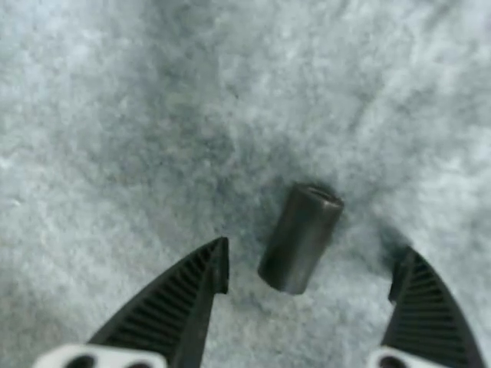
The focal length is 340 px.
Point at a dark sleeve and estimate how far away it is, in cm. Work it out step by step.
Pixel: (301, 238)
Edge pixels: (277, 290), (324, 184)
Size in pixels = √((324 - 277)² + (290 - 184)²) = 116 px
True size ≈ 3.9 cm
Distance from the camera = focal length × true size / size in pixels = 340 × 3.9 / 116 = 11.4 cm
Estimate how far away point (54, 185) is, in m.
0.148
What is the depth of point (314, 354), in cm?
12.8
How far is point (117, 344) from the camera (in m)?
0.077
